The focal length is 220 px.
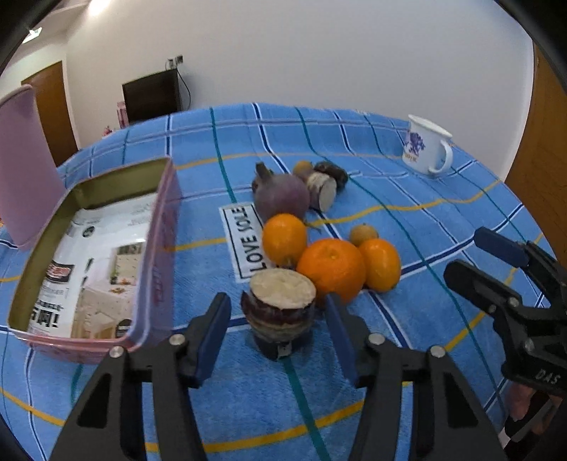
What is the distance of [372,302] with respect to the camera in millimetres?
143

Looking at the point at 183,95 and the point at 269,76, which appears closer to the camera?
the point at 269,76

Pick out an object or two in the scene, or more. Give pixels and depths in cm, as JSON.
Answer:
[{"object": "large orange", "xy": [331, 268], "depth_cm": 12.8}, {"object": "whole purple root", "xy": [282, 199], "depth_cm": 17.1}, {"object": "open pink tin", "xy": [161, 248], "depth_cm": 13.7}]

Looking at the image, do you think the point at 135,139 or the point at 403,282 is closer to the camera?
the point at 403,282

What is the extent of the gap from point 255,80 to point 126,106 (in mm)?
1344

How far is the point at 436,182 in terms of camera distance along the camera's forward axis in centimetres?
30.7

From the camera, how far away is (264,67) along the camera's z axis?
103.1 centimetres

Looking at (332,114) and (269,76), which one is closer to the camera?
(332,114)

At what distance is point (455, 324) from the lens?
125 mm

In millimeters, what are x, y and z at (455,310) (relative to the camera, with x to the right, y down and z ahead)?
(154, 59, 134)

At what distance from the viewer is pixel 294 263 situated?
15.1cm

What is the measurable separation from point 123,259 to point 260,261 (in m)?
0.13

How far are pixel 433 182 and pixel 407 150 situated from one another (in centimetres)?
8.2

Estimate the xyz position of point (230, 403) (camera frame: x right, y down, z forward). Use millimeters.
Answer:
(-27, 90, 95)

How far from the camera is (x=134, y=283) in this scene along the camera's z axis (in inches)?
5.64

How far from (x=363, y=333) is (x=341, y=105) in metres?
1.33

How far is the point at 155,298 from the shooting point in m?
0.11

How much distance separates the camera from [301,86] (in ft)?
3.45
